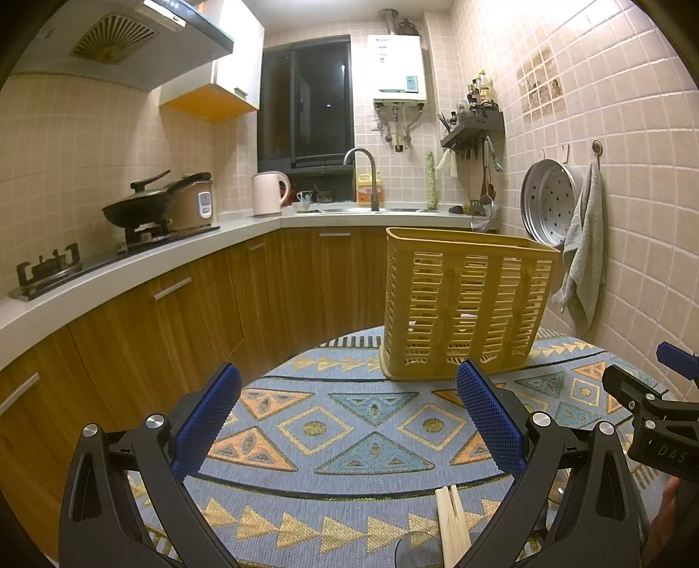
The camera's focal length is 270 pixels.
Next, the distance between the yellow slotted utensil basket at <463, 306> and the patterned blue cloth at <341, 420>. 0.150 m
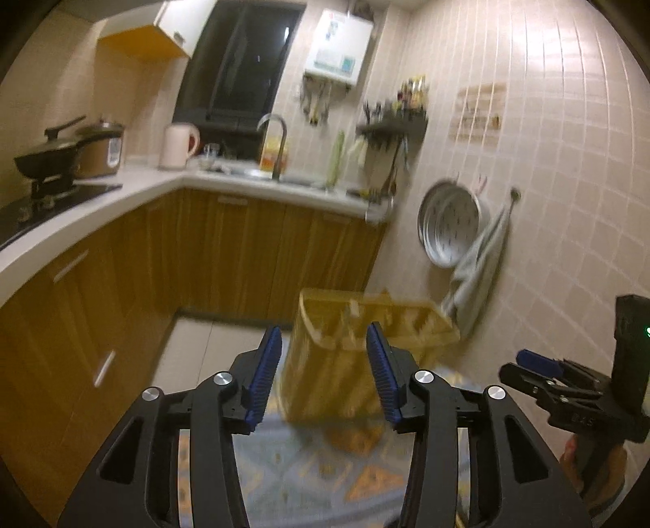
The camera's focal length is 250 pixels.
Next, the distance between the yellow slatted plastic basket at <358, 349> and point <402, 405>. 0.135 m
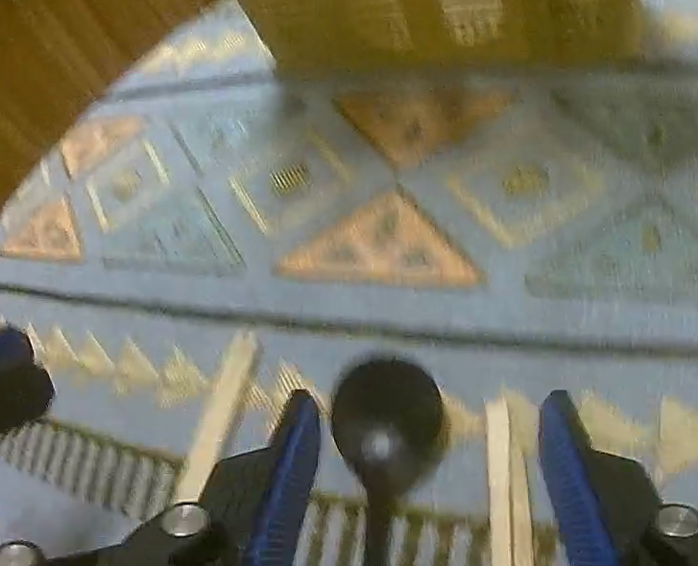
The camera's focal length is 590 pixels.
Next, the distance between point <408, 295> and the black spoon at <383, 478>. 0.068 m
